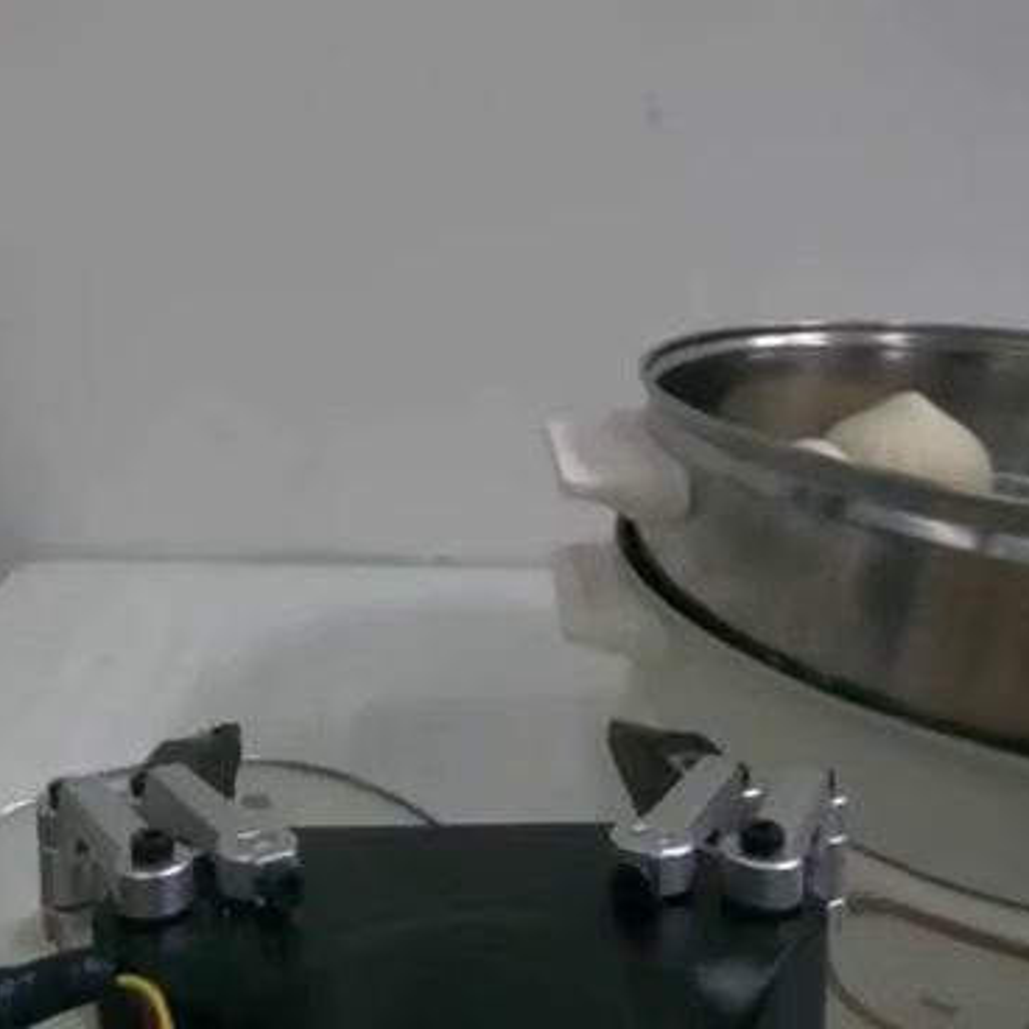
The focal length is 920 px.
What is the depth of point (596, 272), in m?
0.633
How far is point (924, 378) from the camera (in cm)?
45.9
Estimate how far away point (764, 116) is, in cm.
59.1
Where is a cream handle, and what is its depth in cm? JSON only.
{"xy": [616, 471], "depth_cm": 33.7}
